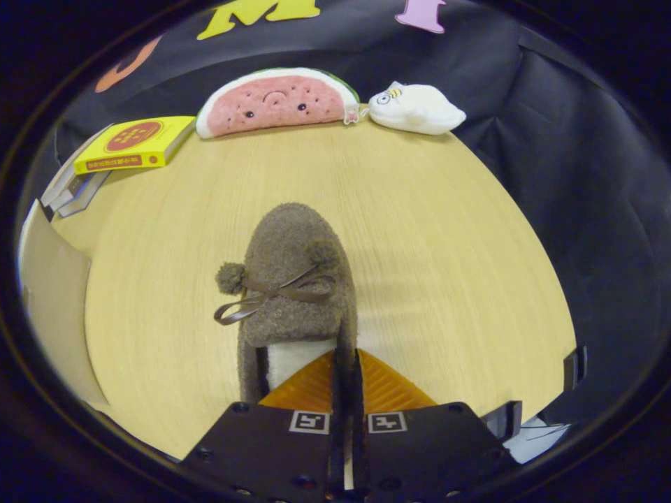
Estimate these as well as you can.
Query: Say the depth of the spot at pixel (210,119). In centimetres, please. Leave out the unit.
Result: 28.0
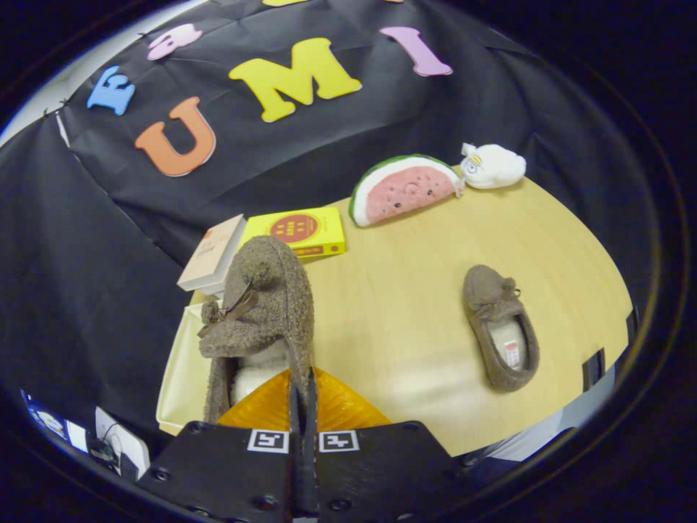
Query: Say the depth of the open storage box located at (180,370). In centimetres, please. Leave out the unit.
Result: 28.0
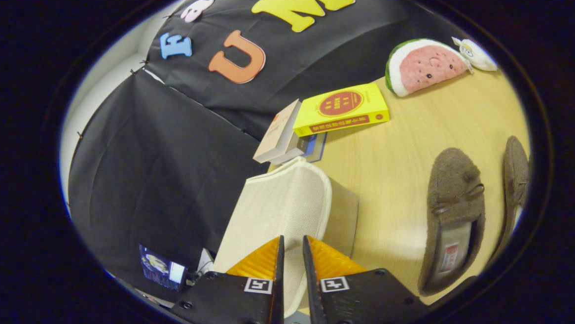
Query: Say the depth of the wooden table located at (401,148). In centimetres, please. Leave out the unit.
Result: 25.9
